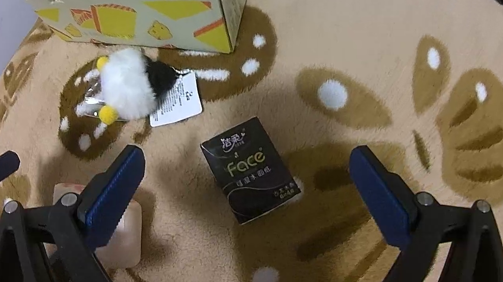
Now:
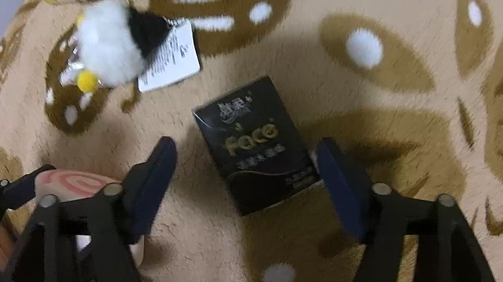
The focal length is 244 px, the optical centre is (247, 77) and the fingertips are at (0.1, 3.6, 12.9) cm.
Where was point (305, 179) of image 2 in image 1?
[288, 192]
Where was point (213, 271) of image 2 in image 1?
[210, 274]
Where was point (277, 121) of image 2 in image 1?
[265, 150]
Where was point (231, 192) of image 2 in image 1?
[230, 206]
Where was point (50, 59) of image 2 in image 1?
[64, 90]
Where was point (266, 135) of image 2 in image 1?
[257, 160]
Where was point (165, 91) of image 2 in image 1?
[173, 127]
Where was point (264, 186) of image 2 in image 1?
[256, 199]
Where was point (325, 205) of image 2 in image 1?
[302, 217]
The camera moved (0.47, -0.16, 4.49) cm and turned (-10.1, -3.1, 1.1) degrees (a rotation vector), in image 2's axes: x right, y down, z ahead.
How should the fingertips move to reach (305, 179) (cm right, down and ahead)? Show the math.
In image 1: (288, 192)
Lens distortion: too large to triangulate
Estimated depth ≈ 11.2 cm
Right of the camera ≈ 2.9 cm
Down from the camera ≈ 5.1 cm
Offset = (right, down, depth) − fingertips = (2.9, 5.1, 11.2) − (0.1, 3.6, 12.9) = (2.8, 1.5, -1.7) cm
Between the fingers? maybe
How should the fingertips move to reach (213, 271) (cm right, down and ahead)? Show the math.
In image 1: (210, 274)
Lens distortion: too large to triangulate
Estimated depth ≈ 12.2 cm
Right of the camera ≈ -2.2 cm
Down from the camera ≈ 12.8 cm
Offset = (right, down, depth) − fingertips = (-2.2, 12.8, 12.2) − (0.1, 3.6, 12.9) = (-2.3, 9.2, -0.7) cm
Between the fingers? no
